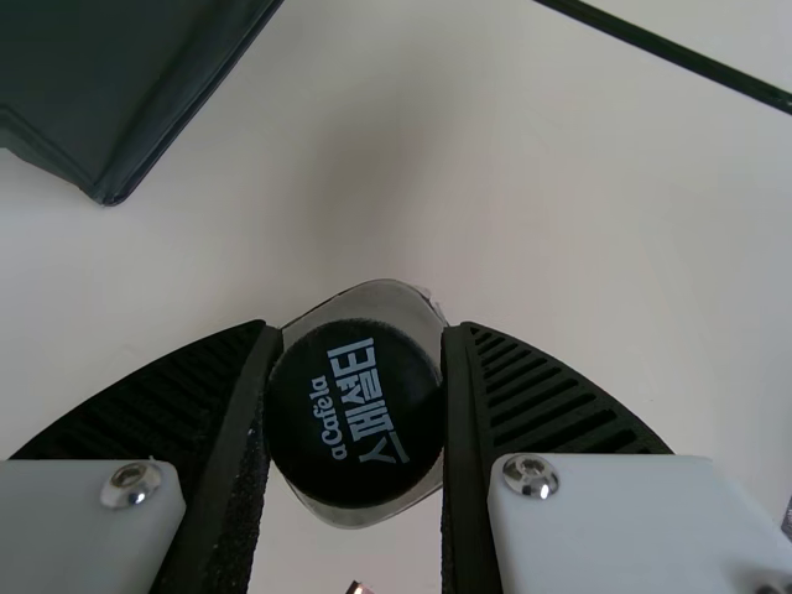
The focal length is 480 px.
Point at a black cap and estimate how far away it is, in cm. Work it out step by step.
Location: (353, 411)
Opposite edges: (354, 319), (354, 506)
Size in the image = 506 - 319 = 187 px
Physical size ≈ 4.0 cm
Depth = focal length * physical size / size in the image = 480 * 4.0 / 187 = 10.3 cm
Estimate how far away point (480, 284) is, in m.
0.29
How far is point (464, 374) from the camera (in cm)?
10.3
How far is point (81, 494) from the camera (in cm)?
6.5
